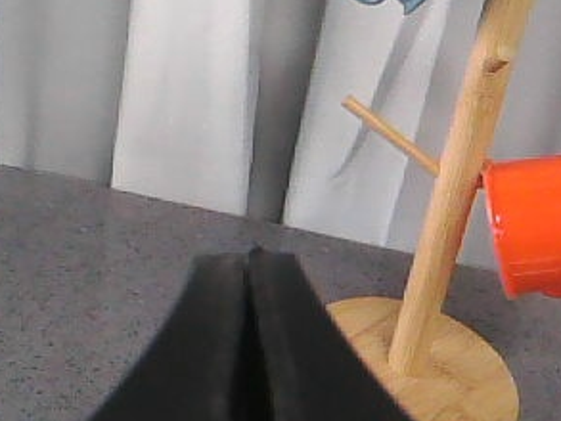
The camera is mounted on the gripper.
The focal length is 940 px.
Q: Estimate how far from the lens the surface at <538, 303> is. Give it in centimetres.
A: 68cm
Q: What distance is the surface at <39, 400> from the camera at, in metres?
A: 0.51m
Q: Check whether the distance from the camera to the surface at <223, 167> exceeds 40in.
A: no
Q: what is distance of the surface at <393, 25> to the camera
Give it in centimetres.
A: 61cm
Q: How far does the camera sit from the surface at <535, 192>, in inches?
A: 19in
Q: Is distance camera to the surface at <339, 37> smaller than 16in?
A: no
